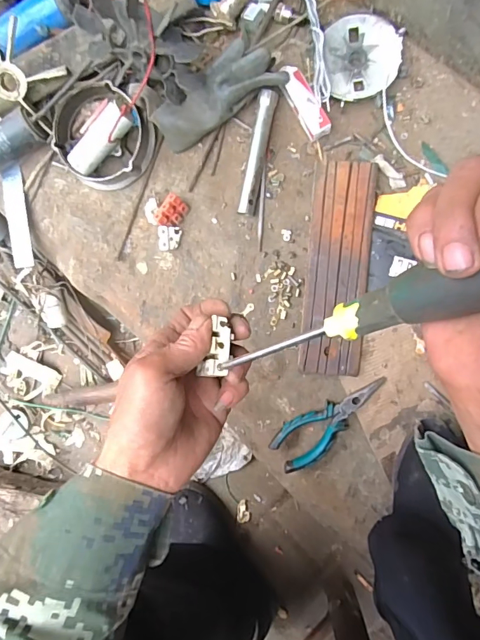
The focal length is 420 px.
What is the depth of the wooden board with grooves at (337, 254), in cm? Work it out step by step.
Edges: (348, 160), (327, 376)
Physical size across the line of sight ≈ 26.9 cm
Size in the image = √((348 − 327)² + (376 − 160)²) = 217 px
Distance from the camera = focal length × physical size ÷ size in the image = 420 × 26.9 ÷ 217 = 52.1 cm
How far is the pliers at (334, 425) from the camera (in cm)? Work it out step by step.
Edges: (269, 446), (385, 381)
Physical size across the line of sight ≈ 16.6 cm
Size in the image = √((385 − 269)² + (446 − 381)²) = 133 px
Distance from the camera = focal length × physical size ÷ size in the image = 420 × 16.6 ÷ 133 = 52.4 cm
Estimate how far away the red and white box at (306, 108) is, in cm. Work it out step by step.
Edges: (282, 67), (324, 136)
Physical size across the line of sight ≈ 10.2 cm
Size in the image = √((324 − 282)² + (136 − 67)²) = 81 px
Distance from the camera = focal length × physical size ÷ size in the image = 420 × 10.2 ÷ 81 = 52.9 cm
